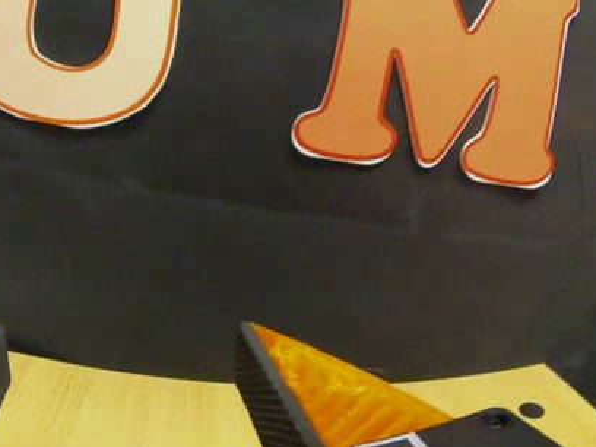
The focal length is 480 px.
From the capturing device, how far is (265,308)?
58.8 cm

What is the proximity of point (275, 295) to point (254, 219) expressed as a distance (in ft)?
0.392

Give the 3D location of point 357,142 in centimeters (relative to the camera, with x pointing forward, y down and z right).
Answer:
(49.6, -9.4, 6.6)

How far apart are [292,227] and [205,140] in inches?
5.92

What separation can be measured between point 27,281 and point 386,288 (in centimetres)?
46.2

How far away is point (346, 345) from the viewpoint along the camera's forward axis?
0.630 metres

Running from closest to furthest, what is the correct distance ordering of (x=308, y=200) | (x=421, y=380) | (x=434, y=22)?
(x=434, y=22), (x=308, y=200), (x=421, y=380)

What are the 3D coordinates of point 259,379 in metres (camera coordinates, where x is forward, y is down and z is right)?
(0.133, 0.052, -0.008)

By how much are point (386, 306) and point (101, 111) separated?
1.452 ft

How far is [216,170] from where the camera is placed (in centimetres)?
50.2

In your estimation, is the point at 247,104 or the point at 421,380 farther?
the point at 421,380

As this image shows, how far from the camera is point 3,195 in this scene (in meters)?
0.485

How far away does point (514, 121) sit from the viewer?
1.602ft

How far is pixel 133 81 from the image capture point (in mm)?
448

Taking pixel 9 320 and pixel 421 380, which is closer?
pixel 9 320

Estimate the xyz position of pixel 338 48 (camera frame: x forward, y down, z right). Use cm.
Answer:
(45.3, -19.7, 5.1)

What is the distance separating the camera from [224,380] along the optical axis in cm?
64.3

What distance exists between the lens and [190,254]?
1.782 ft

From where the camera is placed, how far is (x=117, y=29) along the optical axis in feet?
1.387

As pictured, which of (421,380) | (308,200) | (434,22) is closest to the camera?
(434,22)

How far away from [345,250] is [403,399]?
1.457ft

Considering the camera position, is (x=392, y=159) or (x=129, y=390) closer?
(x=392, y=159)

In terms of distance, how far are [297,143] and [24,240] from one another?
0.361m
